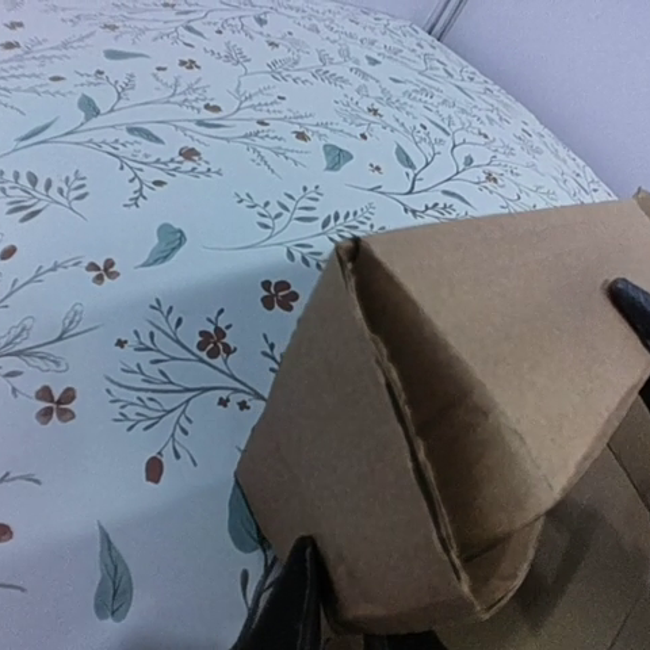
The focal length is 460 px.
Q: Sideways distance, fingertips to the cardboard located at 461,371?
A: 0.6 in to the right, approximately.
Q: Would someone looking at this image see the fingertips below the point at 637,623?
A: No.
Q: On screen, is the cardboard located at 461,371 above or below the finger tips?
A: The cardboard located at 461,371 appears above the finger tips in the image.
